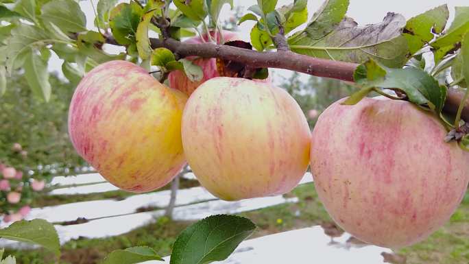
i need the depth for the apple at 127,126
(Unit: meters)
0.412 m
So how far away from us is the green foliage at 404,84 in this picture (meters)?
0.322 m
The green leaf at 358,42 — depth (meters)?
0.385 m
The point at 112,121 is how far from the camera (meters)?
0.415 m
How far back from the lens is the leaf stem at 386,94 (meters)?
0.352 m
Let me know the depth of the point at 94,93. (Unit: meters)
0.429 m
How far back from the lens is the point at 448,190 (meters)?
0.345 m
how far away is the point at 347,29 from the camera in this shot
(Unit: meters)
0.397 m
